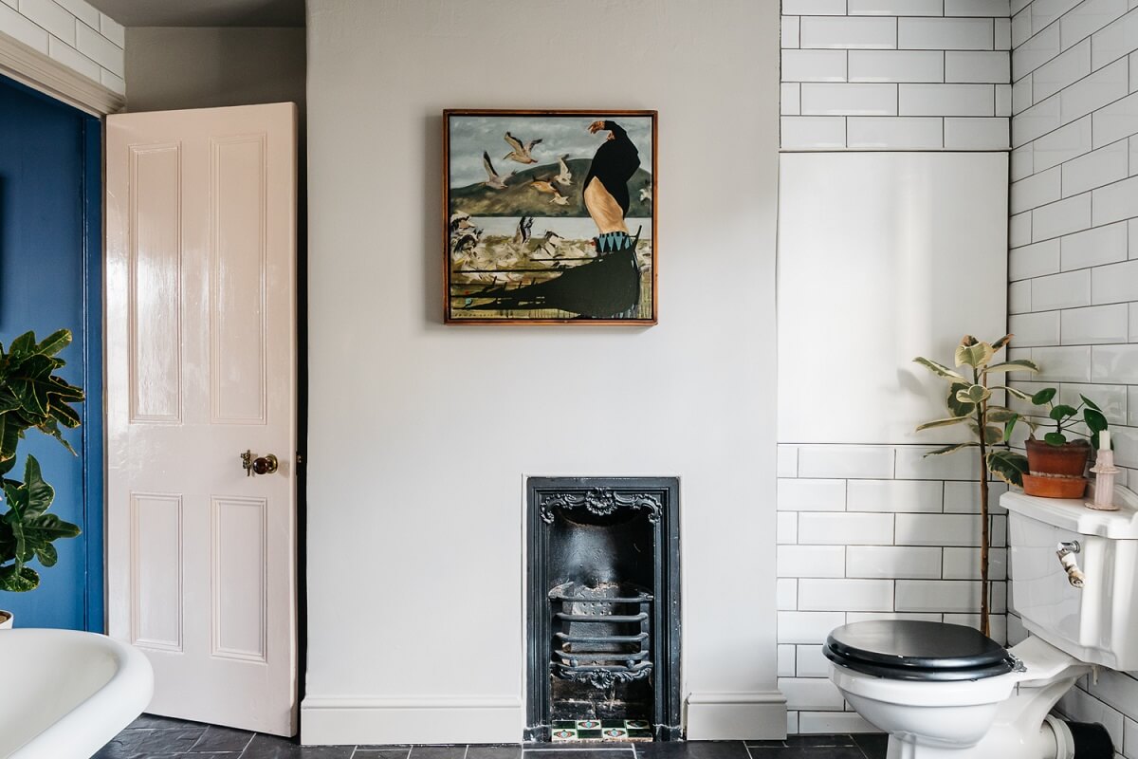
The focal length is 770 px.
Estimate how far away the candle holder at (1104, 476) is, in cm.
191.2
